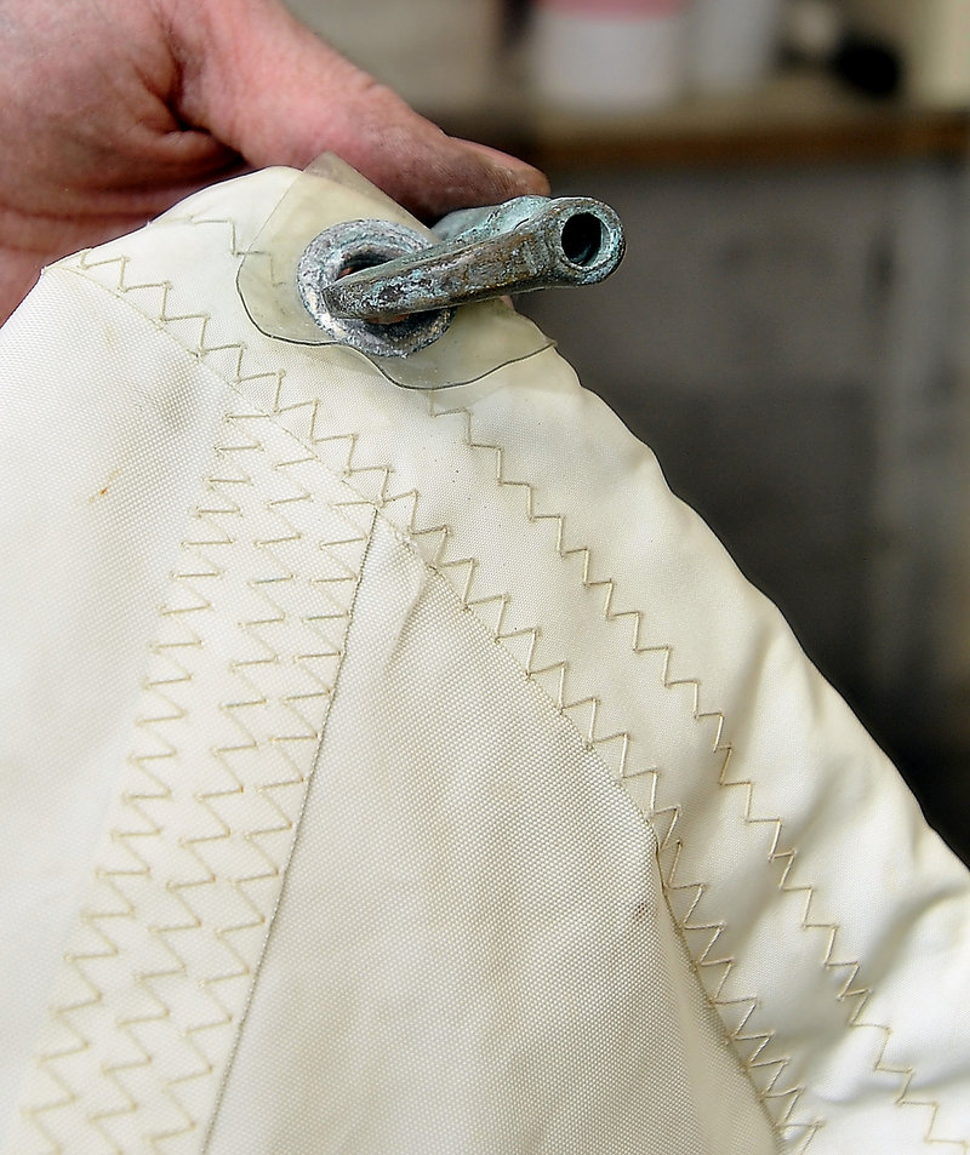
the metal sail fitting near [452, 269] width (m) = 0.018
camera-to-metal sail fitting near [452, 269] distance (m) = 0.276
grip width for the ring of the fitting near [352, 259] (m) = 0.027
